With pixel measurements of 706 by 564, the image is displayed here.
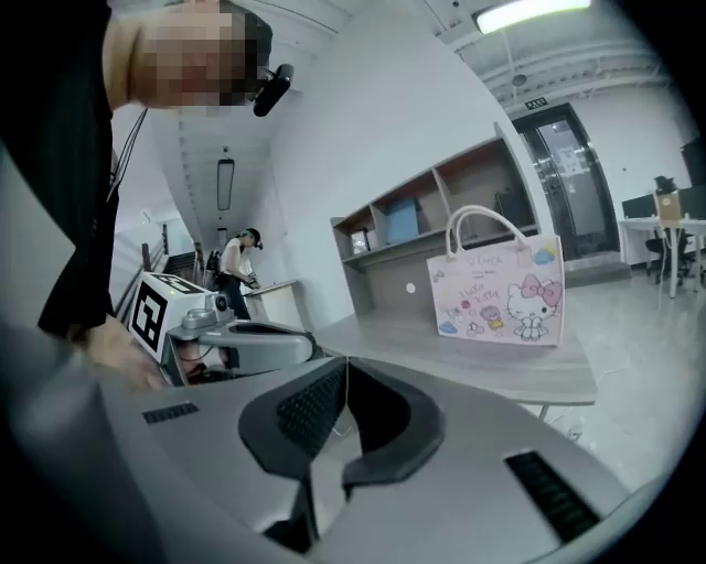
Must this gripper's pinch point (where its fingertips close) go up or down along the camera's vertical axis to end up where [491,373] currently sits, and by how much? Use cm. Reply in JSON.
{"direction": "down", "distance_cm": 15.0}

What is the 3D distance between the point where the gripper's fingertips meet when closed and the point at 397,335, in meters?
0.54

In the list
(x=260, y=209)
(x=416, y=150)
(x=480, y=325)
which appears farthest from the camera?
(x=260, y=209)

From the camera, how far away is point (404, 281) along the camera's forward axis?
823 mm

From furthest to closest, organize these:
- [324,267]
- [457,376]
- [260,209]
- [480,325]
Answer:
[260,209] → [324,267] → [480,325] → [457,376]

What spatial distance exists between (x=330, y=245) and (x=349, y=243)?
270mm

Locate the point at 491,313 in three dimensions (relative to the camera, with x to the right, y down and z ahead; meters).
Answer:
(0.357, 0.089, 0.350)

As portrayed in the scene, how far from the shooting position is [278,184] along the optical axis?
64.93 inches

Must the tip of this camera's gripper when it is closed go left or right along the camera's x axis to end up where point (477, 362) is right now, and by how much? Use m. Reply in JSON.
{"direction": "right", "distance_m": 0.301}

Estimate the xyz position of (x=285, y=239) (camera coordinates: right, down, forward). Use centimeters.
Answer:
(-75.3, -44.0, 177.0)

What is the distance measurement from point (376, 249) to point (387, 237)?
75mm

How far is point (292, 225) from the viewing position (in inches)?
61.93

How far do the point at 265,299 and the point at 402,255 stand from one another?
118.1 centimetres

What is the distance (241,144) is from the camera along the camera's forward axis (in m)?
1.51

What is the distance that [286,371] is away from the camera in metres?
0.08

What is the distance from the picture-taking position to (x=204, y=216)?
8.584 ft

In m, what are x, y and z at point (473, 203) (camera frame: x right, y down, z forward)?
(0.444, -0.276, 0.499)

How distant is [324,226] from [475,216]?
3.187 ft

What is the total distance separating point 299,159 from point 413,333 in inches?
62.76

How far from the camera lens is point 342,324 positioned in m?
0.90

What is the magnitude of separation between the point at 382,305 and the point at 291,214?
1262 millimetres

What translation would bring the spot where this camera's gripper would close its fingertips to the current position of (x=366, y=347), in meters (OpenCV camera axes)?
(0.059, 0.196, 0.467)

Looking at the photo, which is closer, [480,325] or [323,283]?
[480,325]

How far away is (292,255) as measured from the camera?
5.583 ft

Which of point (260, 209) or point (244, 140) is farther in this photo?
point (260, 209)

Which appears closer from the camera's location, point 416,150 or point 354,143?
point 416,150

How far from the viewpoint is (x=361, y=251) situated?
0.93m
